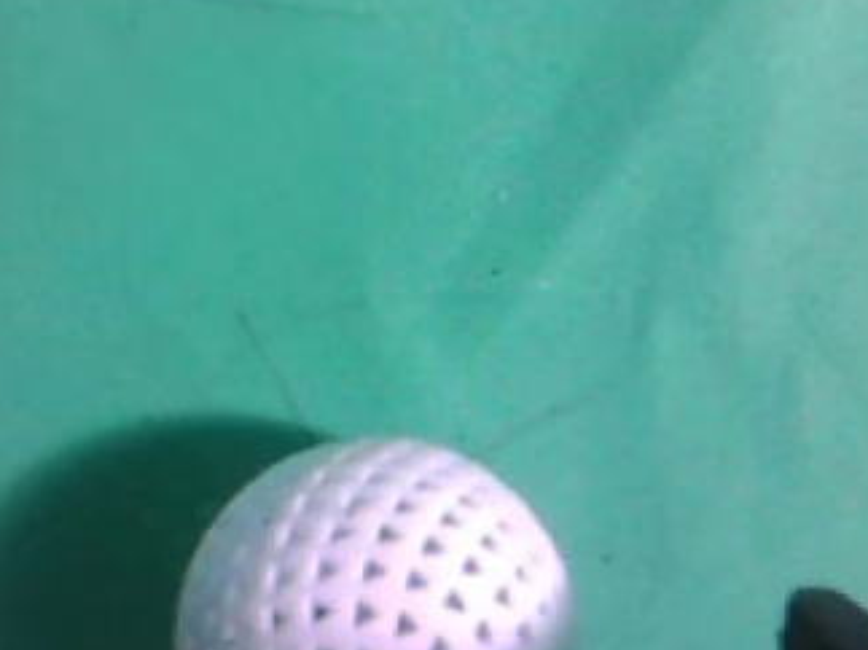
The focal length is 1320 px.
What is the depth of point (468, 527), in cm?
12.3
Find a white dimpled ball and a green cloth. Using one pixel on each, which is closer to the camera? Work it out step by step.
White dimpled ball: at (380, 643), depth: about 11.6 cm
Green cloth: at (291, 17), depth: about 15.3 cm
Compare the depths: 11.6 < 15.3
Closer to the camera: white dimpled ball
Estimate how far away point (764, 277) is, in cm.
15.2
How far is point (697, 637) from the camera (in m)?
0.156
